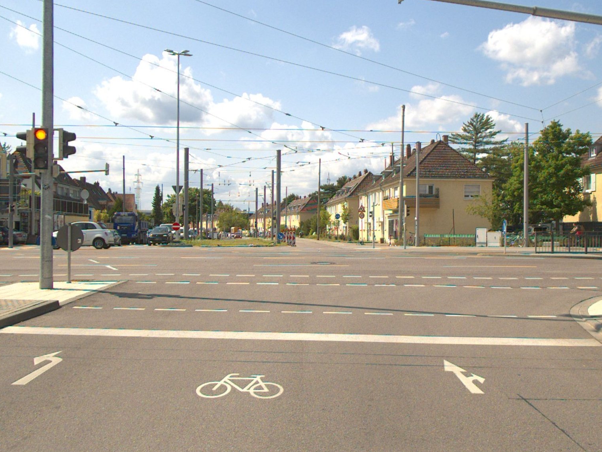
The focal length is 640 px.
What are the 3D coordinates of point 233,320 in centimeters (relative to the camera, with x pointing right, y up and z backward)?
(-103, -139, -993)

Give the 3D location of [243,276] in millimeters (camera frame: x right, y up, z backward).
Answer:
(-1478, -1250, -16669)

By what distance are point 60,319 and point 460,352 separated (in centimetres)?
578

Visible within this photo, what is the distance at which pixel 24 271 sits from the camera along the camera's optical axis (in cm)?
1847

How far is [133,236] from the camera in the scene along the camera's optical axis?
66.9m

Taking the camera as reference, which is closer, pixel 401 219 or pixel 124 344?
pixel 124 344

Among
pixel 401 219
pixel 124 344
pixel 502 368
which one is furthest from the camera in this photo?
pixel 401 219

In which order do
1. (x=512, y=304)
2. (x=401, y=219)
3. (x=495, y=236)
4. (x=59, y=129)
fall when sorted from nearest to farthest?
(x=512, y=304) < (x=59, y=129) < (x=495, y=236) < (x=401, y=219)

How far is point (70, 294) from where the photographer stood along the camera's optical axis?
12.6m

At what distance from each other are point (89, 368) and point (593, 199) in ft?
169

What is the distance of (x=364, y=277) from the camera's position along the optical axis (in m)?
16.6

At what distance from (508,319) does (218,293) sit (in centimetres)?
590

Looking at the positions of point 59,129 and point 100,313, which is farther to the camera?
point 59,129

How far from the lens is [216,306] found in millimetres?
11350

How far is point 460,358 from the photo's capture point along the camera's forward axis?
24.1 ft

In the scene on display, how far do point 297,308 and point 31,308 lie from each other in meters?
4.26

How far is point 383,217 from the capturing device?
7309 centimetres

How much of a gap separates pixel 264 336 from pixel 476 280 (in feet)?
30.3

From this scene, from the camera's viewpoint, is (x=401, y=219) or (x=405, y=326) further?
(x=401, y=219)

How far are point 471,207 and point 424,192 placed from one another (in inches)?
490

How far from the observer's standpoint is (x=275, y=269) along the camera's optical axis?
18394mm

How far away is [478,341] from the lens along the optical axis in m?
8.53

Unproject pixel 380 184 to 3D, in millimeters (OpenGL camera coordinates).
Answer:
(9075, 4546, -72933)
